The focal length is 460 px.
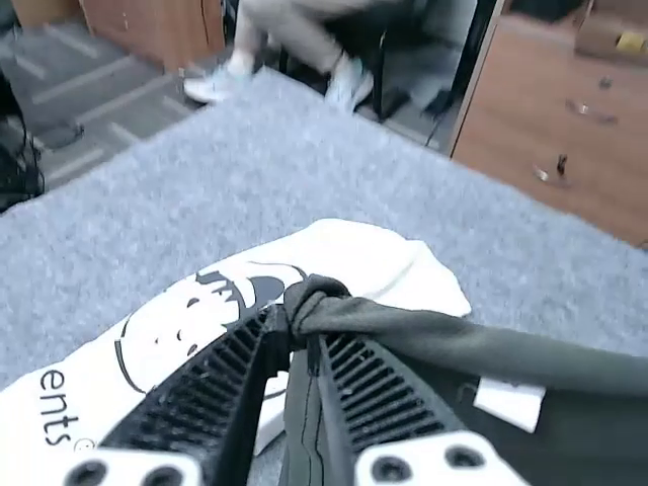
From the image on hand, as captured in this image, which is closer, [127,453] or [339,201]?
[127,453]

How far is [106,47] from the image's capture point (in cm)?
194.8

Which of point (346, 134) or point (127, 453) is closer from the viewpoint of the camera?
point (127, 453)

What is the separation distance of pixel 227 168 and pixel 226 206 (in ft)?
0.176

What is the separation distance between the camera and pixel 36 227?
0.415 meters

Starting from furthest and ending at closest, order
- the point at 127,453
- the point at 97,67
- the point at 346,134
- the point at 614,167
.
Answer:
the point at 97,67, the point at 614,167, the point at 346,134, the point at 127,453

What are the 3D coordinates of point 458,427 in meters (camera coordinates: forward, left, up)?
(0.081, -0.025, -0.033)

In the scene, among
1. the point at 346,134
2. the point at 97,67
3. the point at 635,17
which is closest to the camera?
the point at 346,134

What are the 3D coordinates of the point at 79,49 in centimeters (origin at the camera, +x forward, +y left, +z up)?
(194.3, 97.8, 78.9)

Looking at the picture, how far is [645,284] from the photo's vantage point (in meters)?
0.359

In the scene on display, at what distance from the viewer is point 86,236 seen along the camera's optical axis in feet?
1.326

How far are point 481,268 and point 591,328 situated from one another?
0.086 meters

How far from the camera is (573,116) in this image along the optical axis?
3.122ft

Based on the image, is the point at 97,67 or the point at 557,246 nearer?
the point at 557,246

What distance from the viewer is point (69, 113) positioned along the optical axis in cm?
164.3

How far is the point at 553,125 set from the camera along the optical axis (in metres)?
0.988

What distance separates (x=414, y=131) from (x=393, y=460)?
155.8cm

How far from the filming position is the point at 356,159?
461mm

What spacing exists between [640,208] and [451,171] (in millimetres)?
782

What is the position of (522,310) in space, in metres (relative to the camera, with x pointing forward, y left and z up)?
(0.347, -0.158, -0.055)

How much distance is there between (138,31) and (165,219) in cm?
167.1

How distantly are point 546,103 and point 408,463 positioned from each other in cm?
106.5

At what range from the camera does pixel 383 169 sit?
451 mm
